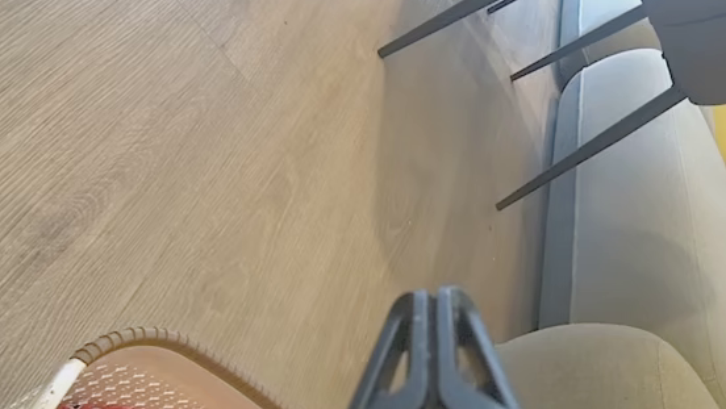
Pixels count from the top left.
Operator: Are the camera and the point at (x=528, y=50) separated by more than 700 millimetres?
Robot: yes
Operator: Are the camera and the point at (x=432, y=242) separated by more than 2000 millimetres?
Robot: no
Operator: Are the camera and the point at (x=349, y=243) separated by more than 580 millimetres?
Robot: yes
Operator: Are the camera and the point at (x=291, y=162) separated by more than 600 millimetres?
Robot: yes
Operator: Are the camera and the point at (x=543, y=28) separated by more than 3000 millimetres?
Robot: no
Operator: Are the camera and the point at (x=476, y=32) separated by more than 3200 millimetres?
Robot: no
